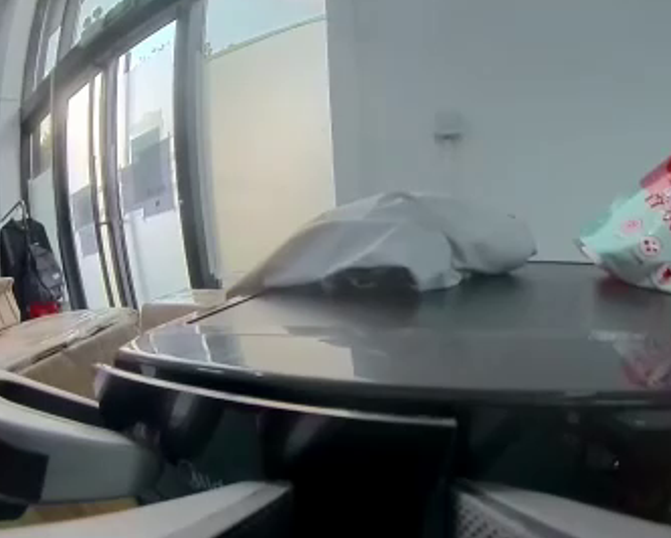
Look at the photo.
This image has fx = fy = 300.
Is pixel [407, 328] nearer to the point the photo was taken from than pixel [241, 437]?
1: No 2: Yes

1

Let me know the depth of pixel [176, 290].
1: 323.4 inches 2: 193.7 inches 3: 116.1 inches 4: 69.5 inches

4

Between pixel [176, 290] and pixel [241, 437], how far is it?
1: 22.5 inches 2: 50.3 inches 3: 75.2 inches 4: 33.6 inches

3

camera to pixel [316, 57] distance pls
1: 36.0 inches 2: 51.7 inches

2

